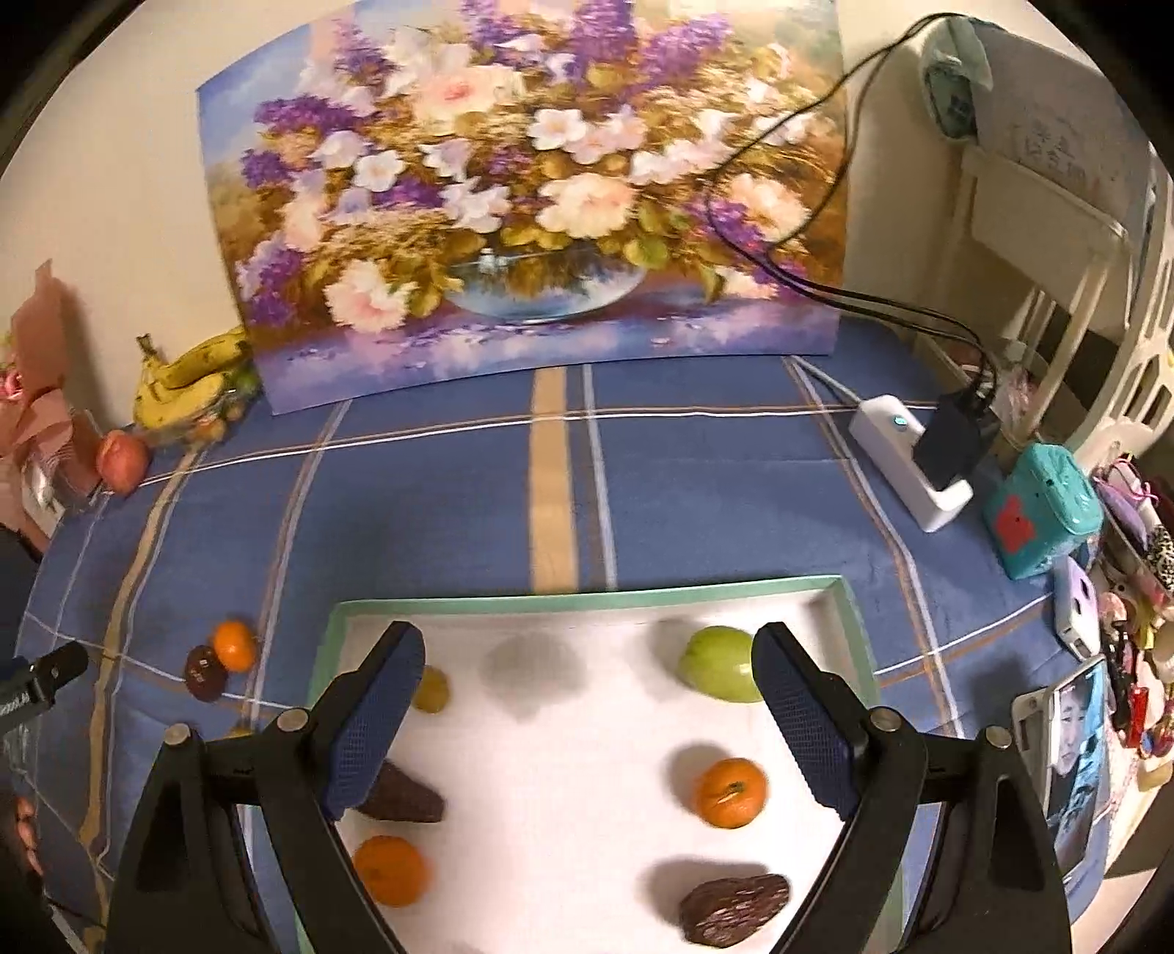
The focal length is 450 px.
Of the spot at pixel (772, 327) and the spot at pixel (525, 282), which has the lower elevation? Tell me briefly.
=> The spot at pixel (772, 327) is lower.
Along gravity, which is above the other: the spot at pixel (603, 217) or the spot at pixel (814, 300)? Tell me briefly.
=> It's the spot at pixel (603, 217).
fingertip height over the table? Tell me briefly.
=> The tips are 0.107 m up.
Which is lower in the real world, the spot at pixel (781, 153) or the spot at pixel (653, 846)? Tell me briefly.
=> It's the spot at pixel (653, 846).
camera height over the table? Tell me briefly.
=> It's 0.232 m up.
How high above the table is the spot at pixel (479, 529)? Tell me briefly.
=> Its height is 0.000 m.
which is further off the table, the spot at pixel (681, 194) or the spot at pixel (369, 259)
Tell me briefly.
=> The spot at pixel (681, 194) is higher.
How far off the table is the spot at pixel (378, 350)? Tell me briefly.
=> It's 0.040 m up.
